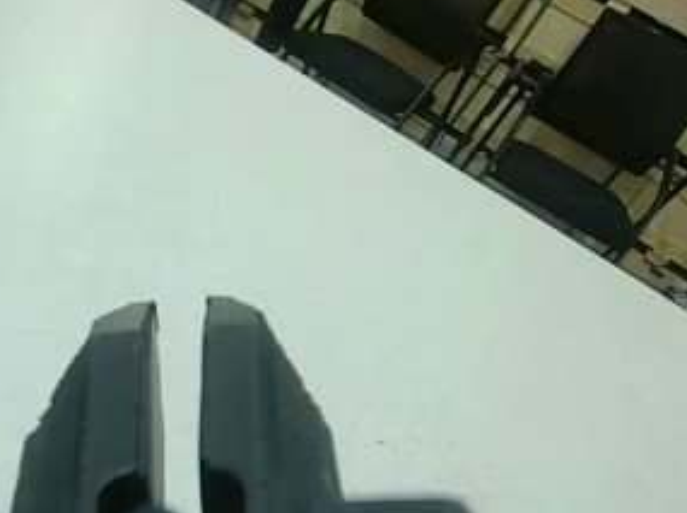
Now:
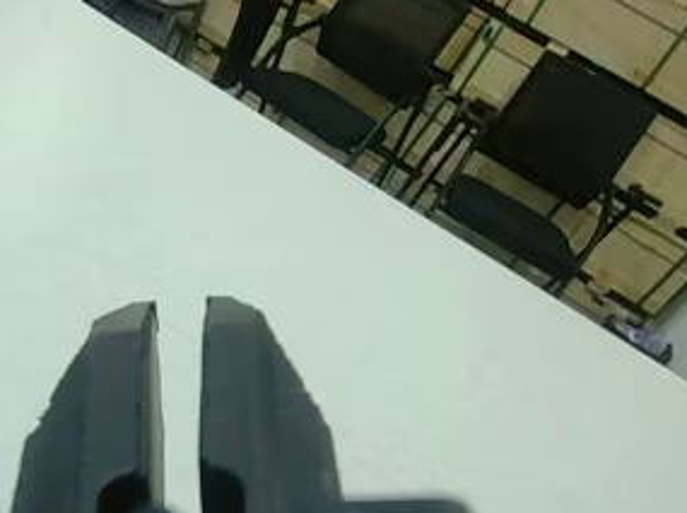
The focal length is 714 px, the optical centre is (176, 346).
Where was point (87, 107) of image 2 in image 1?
[128, 70]
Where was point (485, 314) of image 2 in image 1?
[543, 283]
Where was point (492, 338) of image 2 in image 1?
[550, 308]
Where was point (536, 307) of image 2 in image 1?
[588, 278]
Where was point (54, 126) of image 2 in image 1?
[93, 90]
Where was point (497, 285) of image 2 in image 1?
[555, 253]
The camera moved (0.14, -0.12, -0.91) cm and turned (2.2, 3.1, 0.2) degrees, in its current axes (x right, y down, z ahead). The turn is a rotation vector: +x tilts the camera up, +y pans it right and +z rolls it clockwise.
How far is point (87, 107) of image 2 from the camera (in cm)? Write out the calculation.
Match in image 1: (128, 70)
Lens distortion: small
Without the rotation = (128, 70) rotated by (-2.2, -3.1, -0.2) degrees = (89, 100)
Parallax in y = 100 − 107 = -7 px, too small to triangulate
Estimated depth ≈ 48.3 cm
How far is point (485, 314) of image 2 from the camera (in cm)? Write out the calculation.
Match in image 1: (543, 283)
Lens distortion: small
Without the rotation = (543, 283) rotated by (-2.2, -3.1, -0.2) degrees = (494, 311)
Parallax in x = 494 − 485 = 9 px, too small to triangulate
Estimated depth ≈ 49.4 cm
